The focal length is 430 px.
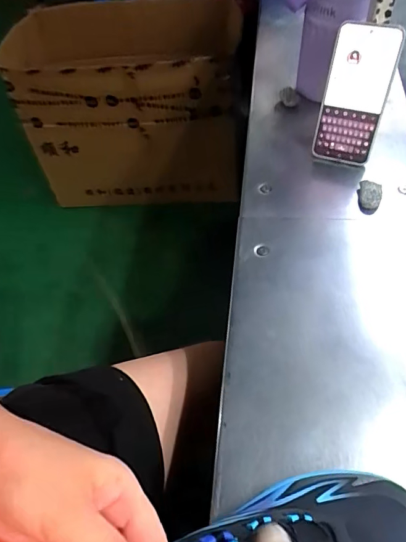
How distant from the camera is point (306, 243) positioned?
0.50 metres

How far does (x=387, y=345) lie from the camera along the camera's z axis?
424 mm

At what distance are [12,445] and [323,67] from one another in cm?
62.4

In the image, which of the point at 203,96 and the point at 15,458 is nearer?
the point at 15,458

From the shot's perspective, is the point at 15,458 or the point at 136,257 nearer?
the point at 15,458

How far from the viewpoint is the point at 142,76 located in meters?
1.13

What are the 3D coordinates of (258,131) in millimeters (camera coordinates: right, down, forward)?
(84, -212, 649)

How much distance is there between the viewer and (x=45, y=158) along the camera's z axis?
4.893 feet

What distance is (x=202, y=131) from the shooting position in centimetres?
131.7

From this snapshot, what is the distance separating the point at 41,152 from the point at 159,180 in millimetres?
413

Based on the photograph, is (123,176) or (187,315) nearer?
(123,176)

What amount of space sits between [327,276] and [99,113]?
1.03m

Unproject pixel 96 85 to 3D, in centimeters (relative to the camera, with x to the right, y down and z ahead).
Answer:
(-29.4, -51.2, 118.7)

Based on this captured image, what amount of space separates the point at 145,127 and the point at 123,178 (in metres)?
0.24

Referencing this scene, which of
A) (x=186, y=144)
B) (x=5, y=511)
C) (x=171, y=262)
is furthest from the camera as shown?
(x=171, y=262)

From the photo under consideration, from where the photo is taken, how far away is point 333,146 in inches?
22.60

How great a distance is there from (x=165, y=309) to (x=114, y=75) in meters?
0.87

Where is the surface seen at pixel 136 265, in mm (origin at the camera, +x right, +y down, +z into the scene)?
(-254, -20, 1646)

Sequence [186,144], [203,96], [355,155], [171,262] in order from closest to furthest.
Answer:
[355,155], [203,96], [186,144], [171,262]

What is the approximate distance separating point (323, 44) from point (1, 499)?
632 millimetres

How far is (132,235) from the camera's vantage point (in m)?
1.61

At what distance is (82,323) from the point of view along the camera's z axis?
140.8 cm

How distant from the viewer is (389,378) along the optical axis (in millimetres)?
401
